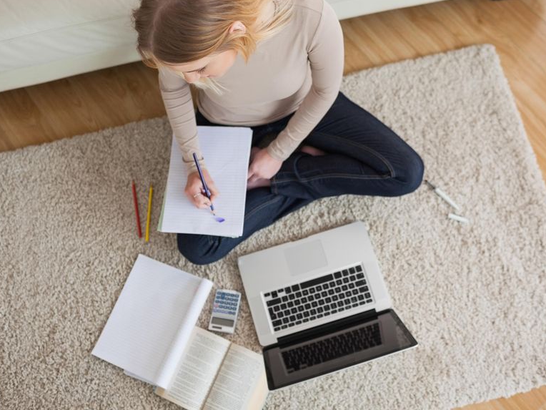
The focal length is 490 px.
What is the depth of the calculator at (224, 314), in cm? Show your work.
Opposite edges: (229, 289), (220, 332)
Physical span ≈ 11.8 cm
Span in the image = √((229 - 220)² + (332 - 289)²) = 44 px
Distance from the camera = focal length × physical span / span in the image = 490 × 11.8 / 44 = 131.4 cm
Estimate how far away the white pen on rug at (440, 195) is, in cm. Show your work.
Opposite edges: (424, 180), (460, 211)
Physical span ≈ 13.6 cm
Span in the image = √((460 - 424)² + (211 - 180)²) = 48 px
Distance from the camera = focal length × physical span / span in the image = 490 × 13.6 / 48 = 138.8 cm
